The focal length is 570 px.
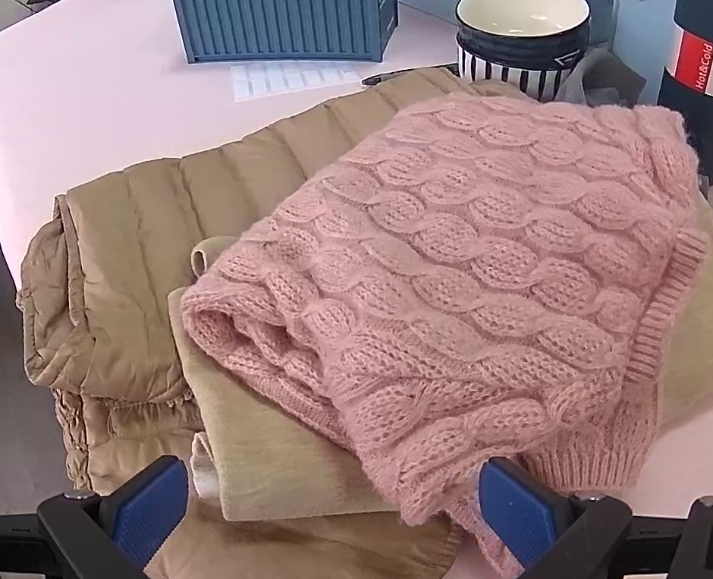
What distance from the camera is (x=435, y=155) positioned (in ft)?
0.936

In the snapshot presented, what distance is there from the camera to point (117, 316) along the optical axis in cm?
27.6

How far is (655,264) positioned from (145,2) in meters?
0.902

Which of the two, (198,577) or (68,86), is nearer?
(198,577)

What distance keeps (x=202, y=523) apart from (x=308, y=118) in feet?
0.988

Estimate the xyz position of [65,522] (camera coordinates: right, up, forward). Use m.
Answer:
(-0.048, -0.038, 0.079)

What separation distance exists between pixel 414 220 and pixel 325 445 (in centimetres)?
11.4

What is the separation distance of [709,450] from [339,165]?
260 mm

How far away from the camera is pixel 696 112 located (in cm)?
37.5

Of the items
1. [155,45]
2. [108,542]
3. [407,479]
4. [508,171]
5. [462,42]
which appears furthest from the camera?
[155,45]

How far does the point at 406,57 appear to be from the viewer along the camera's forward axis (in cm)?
58.5

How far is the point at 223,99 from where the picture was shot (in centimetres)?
54.5

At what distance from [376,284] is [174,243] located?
5.97 inches

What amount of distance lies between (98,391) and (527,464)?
0.207 meters

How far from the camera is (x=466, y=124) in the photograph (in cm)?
29.6

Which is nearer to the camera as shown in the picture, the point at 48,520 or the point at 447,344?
the point at 48,520

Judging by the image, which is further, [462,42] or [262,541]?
[462,42]

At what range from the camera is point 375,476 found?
0.662 feet

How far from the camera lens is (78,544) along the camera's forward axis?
0.241 feet

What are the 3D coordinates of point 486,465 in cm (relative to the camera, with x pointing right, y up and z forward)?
(3.2, -4.3, 13.2)

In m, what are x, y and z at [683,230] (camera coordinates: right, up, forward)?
(0.133, 0.026, 0.202)

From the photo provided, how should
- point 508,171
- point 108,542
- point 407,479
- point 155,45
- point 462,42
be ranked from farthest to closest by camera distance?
1. point 155,45
2. point 462,42
3. point 508,171
4. point 407,479
5. point 108,542

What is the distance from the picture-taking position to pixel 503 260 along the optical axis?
0.244 m
